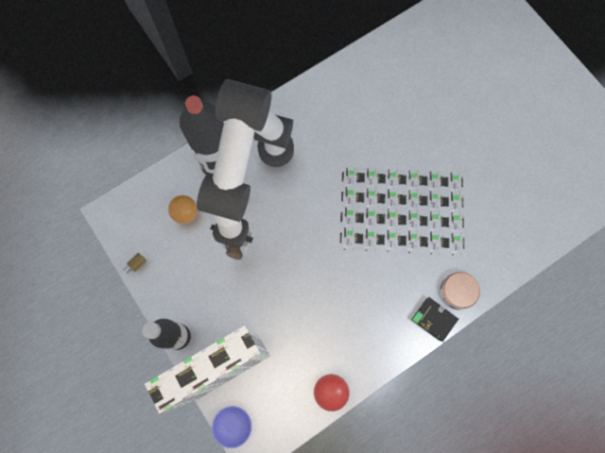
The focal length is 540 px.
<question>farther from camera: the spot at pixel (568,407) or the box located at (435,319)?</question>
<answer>the spot at pixel (568,407)</answer>
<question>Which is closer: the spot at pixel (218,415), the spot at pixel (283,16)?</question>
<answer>the spot at pixel (218,415)</answer>
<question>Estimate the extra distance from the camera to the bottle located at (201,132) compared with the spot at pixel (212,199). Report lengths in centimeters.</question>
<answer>18.3 centimeters</answer>
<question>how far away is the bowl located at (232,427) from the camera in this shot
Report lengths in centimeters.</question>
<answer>117.9 centimeters</answer>
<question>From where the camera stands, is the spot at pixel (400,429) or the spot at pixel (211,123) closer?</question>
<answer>the spot at pixel (211,123)</answer>
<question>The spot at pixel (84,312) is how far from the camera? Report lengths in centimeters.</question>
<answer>218.5 centimeters</answer>
